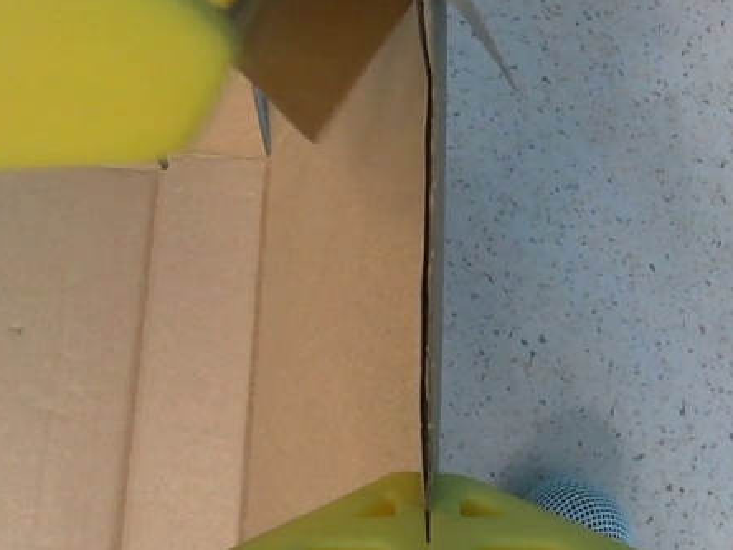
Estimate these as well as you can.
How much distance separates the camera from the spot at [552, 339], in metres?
0.303
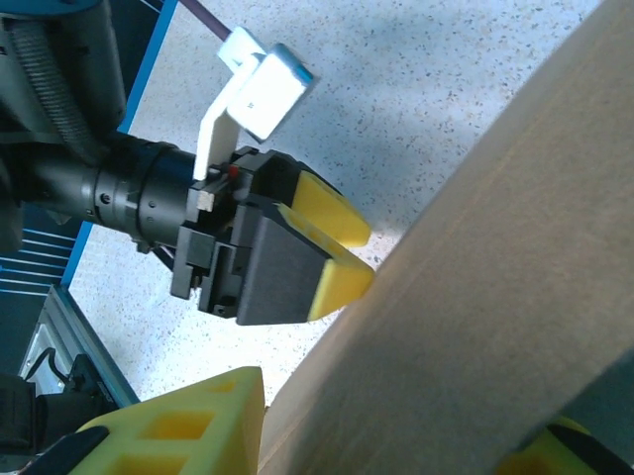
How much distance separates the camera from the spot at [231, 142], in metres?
0.211
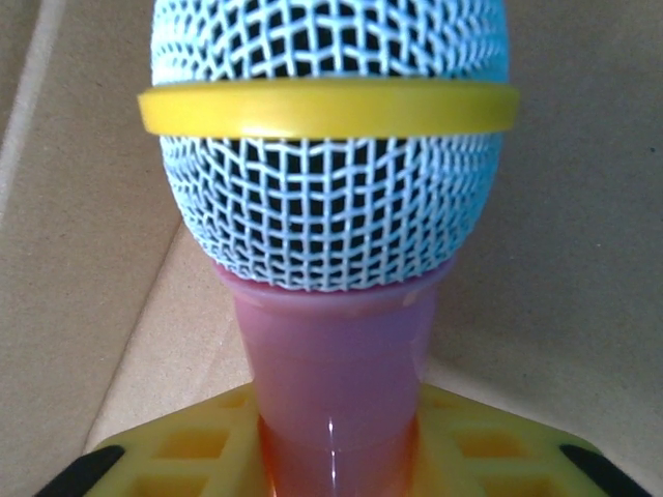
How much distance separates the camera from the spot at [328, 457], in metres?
0.070
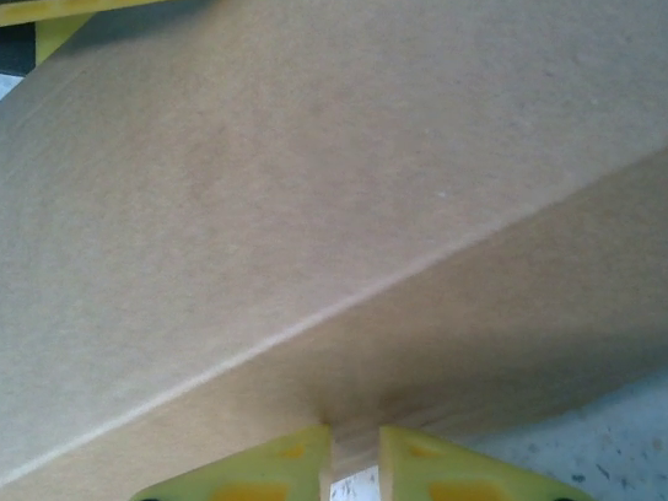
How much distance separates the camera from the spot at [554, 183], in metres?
0.059
